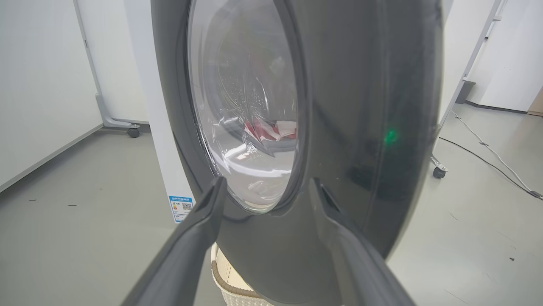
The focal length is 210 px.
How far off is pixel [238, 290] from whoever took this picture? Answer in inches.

14.9 inches.

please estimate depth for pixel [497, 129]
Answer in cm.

194.3 centimetres.

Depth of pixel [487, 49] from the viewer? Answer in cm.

243.0 centimetres.

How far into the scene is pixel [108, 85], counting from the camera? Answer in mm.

1050 millimetres.

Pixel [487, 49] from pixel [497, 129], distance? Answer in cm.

129.2 centimetres.

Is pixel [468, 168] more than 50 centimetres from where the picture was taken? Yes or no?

Yes.

